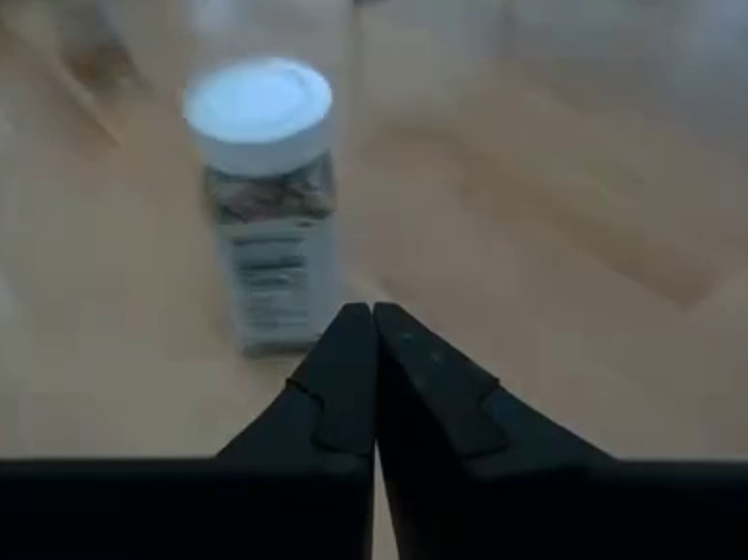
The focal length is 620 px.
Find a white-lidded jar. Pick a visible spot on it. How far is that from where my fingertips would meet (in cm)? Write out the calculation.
Where the fingertips would meet: pixel (373, 324), depth ≈ 10.9 cm
White-lidded jar: pixel (259, 103), depth ≈ 17.6 cm
Ahead = object depth - fingertip depth = 17.6 - 10.9 = 6.7 cm
Right of the fingertips ≈ -2.6 cm
Down from the fingertips ≈ -5.1 cm
Straight-line distance = √(ahead² + right² + down²) = √(6.7² + (-2.6)² + (-5.1)²) = 8.8 cm
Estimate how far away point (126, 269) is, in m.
0.275
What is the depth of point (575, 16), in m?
0.420
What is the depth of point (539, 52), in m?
0.390
